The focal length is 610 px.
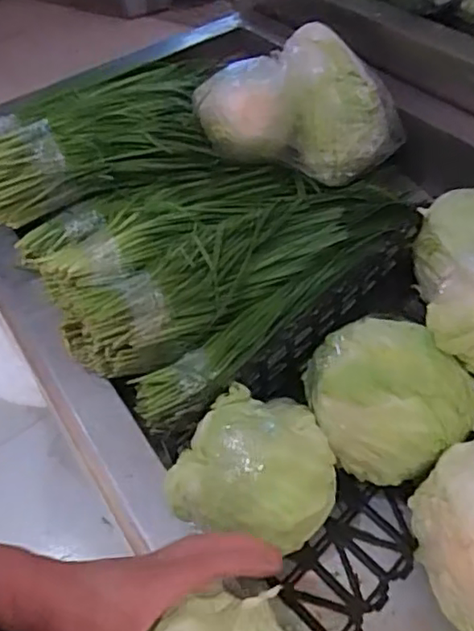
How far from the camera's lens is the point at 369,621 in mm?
532

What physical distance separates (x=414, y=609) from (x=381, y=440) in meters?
0.16

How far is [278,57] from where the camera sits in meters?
0.76

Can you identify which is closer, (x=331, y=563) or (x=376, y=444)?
(x=376, y=444)

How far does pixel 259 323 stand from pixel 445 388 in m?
0.20

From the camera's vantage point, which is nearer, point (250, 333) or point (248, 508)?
point (248, 508)

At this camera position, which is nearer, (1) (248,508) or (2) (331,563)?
(1) (248,508)

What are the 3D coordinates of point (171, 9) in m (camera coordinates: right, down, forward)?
(-0.258, -1.209, 2.339)

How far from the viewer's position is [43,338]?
0.68m

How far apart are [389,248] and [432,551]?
0.31 m

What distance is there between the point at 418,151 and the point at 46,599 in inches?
26.34

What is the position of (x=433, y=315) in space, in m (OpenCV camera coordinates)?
(0.172, 0.000, 0.525)

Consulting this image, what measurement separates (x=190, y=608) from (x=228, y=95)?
54.2 cm

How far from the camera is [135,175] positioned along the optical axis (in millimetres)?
719

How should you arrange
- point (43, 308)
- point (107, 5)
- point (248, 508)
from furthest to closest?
point (107, 5) > point (43, 308) > point (248, 508)

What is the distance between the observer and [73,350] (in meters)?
0.63

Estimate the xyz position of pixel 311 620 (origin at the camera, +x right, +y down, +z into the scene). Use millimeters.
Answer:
(65, 261, 539)

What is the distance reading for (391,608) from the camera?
537 millimetres

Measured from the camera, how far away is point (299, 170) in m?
0.76

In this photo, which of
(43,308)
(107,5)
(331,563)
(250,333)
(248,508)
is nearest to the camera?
(248,508)

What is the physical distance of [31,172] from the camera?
68.0cm

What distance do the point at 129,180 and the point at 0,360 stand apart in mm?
547

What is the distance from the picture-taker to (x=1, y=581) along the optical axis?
382 mm
